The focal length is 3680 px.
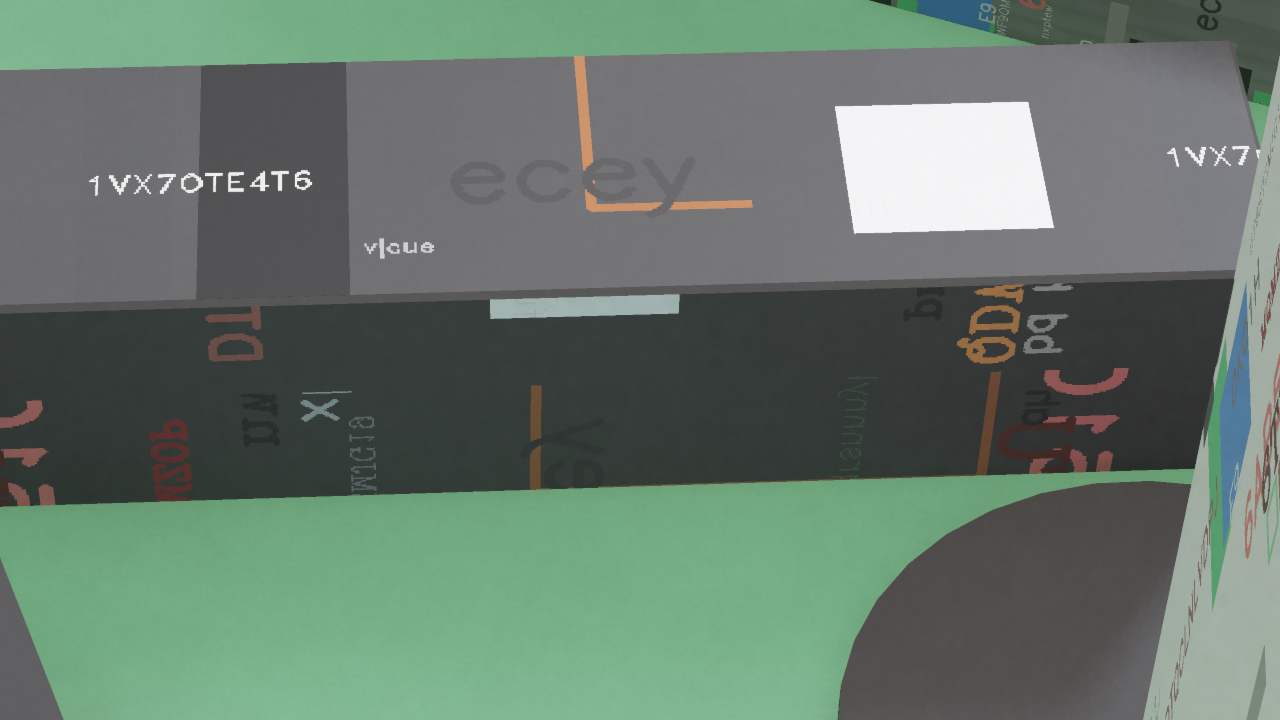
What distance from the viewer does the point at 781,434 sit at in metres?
0.501

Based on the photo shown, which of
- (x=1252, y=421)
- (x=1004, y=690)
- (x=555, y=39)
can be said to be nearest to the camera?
(x=1252, y=421)

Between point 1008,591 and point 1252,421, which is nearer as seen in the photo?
point 1252,421

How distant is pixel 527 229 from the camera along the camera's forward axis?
0.486 m

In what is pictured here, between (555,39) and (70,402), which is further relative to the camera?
(555,39)

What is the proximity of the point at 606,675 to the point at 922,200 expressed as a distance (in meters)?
0.076

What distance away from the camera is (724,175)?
0.494 m

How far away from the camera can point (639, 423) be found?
49.7 cm

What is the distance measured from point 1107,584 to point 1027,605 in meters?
0.012

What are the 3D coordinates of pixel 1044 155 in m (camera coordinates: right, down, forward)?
(0.055, -0.028, 0.498)

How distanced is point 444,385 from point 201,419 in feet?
0.108

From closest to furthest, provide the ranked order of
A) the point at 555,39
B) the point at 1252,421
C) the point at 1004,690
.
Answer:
1. the point at 1252,421
2. the point at 1004,690
3. the point at 555,39

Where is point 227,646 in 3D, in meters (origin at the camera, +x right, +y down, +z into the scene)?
(-0.054, 0.038, 0.486)

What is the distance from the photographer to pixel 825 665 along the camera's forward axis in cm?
48.7

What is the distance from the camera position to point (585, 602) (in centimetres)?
49.3

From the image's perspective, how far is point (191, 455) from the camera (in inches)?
19.52

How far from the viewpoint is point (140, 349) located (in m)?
0.480

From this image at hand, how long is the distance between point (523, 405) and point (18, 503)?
0.071 m

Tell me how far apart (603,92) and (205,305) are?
0.066 metres

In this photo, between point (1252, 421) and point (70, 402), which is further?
point (70, 402)

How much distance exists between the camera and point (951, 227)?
0.488 m

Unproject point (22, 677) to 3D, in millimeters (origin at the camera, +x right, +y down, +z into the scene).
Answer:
(-76, 39, 455)

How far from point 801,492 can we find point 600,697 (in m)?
0.046
